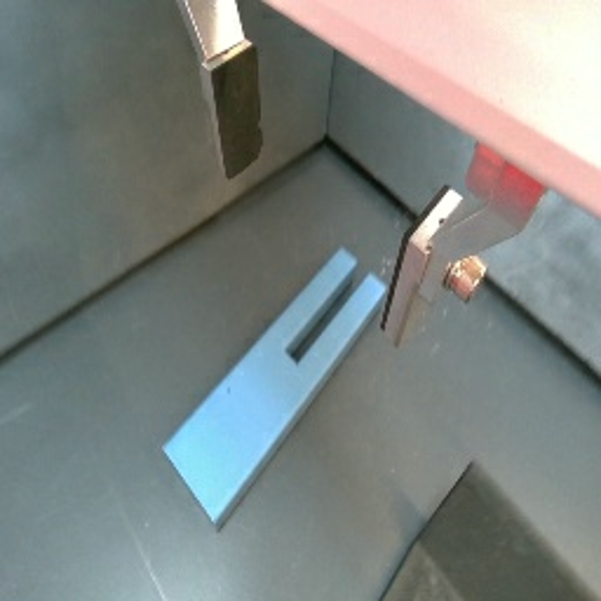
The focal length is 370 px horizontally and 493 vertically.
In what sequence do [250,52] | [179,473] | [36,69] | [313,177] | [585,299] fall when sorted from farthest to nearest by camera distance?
1. [313,177]
2. [585,299]
3. [36,69]
4. [179,473]
5. [250,52]

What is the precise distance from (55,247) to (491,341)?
0.284 meters

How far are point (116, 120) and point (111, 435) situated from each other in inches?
5.74

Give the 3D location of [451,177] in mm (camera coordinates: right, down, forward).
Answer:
(121, -71, 278)

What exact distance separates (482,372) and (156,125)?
9.78 inches

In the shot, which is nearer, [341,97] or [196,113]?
[196,113]

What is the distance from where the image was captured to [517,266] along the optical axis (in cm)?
25.5

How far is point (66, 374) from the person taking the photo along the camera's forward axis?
0.213 metres

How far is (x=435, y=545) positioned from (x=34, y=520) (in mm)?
196

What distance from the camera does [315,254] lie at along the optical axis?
27.3cm

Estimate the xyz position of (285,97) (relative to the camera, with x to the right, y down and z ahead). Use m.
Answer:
(-0.007, -0.126, 0.301)

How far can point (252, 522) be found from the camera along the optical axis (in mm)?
185

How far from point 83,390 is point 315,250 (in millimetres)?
167

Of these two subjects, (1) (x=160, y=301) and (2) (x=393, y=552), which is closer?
(2) (x=393, y=552)

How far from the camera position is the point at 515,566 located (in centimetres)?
15.9

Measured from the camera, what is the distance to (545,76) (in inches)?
2.13

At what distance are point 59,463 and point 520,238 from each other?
0.304m

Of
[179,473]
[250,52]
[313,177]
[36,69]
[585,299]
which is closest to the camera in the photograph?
[250,52]

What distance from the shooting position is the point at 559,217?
24.5 cm

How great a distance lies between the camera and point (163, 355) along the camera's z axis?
0.735ft

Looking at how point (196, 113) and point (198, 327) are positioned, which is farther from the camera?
point (196, 113)

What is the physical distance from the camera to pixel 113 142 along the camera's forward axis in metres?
0.232

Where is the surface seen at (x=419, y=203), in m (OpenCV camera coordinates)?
(0.099, -0.058, 0.288)
